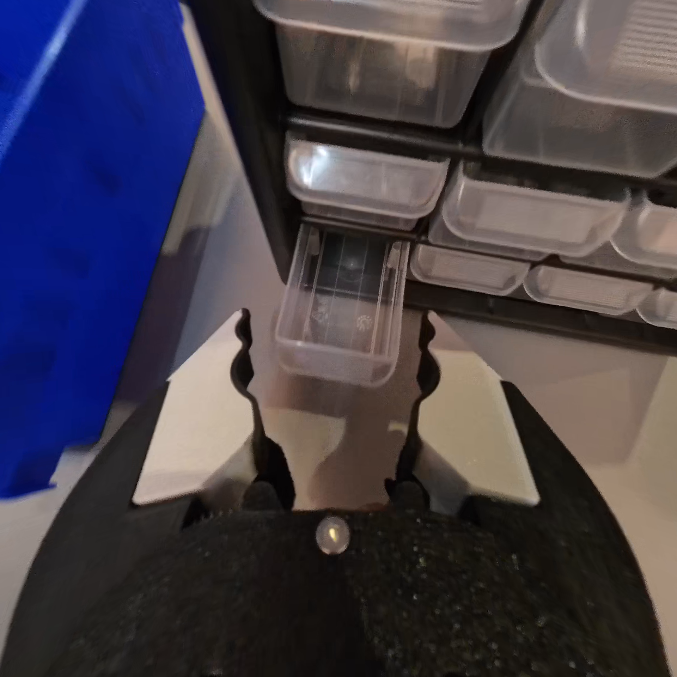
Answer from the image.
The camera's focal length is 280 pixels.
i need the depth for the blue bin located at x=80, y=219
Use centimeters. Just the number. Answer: 12.9
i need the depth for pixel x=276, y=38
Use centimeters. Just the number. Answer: 7.0
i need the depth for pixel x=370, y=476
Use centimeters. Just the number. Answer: 16.6
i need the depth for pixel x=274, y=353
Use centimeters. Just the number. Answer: 18.4
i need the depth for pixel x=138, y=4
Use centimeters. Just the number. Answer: 14.3
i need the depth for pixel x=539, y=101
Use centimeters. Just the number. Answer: 6.9
